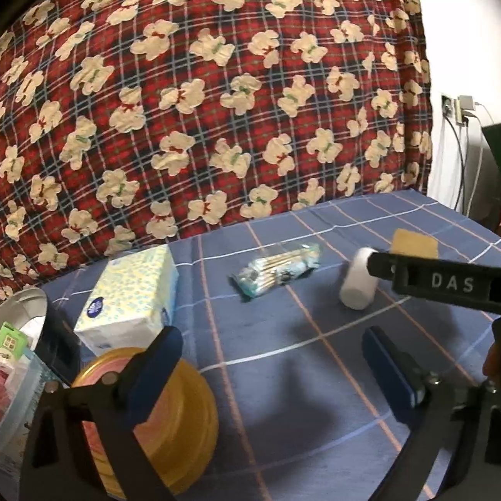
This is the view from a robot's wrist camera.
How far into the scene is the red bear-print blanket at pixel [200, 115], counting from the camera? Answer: Around 30.8 cm.
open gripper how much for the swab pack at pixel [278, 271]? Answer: Around 3.8 cm.
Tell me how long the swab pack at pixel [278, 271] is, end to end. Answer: Around 10.8 cm.
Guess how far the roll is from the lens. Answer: Around 21.2 cm.
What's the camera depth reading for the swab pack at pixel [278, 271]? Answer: Around 24.8 cm.
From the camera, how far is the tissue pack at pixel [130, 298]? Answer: Around 18.6 cm.
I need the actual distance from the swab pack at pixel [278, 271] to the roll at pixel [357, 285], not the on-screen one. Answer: Around 8.3 cm.
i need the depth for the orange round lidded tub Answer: Around 10.2 cm.
